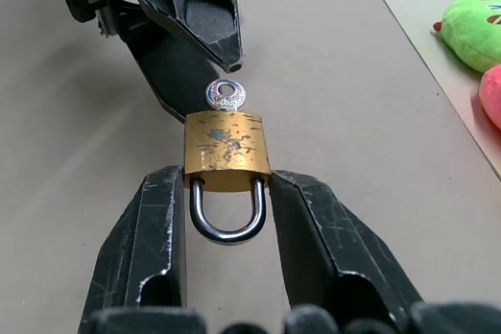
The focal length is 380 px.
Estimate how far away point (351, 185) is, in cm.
22.4
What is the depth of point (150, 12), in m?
0.11
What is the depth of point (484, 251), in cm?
22.4
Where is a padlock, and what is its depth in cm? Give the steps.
Location: (226, 155)
Edge pixels: (184, 162), (268, 162)
Span in pixels = 268 − 184 = 84 px
True span ≈ 2.3 cm
Distance from the camera = focal length × true span ÷ span in pixels = 380 × 2.3 ÷ 84 = 10.4 cm
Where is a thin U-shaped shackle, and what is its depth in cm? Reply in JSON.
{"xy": [225, 238], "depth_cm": 9.7}
